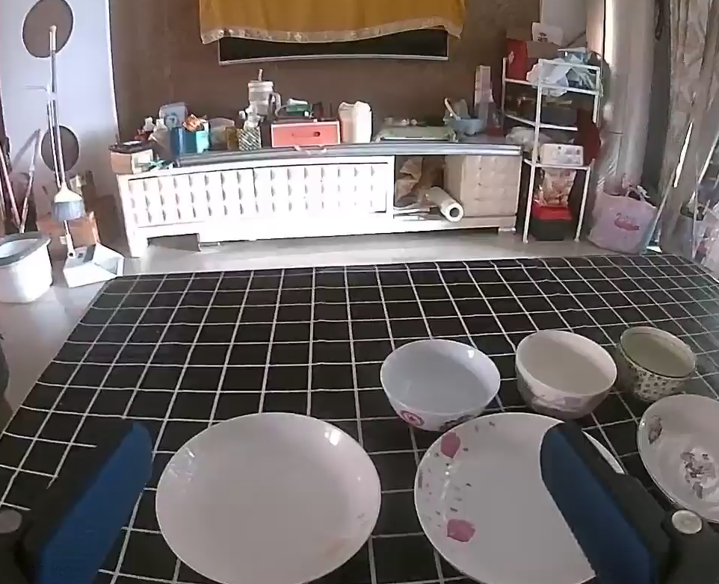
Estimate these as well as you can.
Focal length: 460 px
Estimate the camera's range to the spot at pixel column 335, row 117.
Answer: It's 1.819 m away.
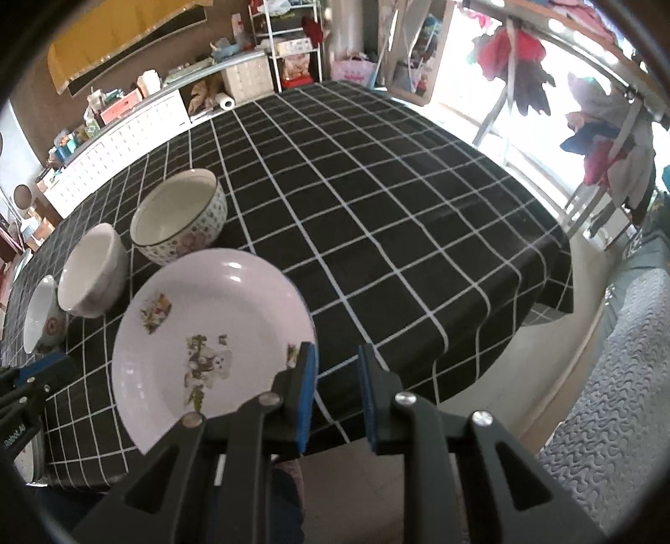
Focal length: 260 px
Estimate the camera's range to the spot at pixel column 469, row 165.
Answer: It's 0.313 m away.
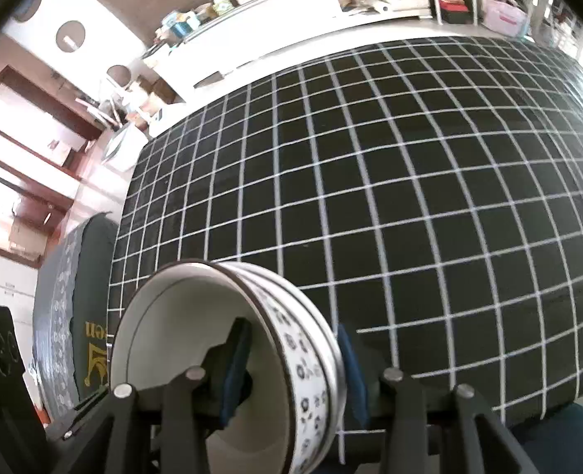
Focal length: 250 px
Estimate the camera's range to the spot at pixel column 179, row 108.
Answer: It's 1.437 m away.
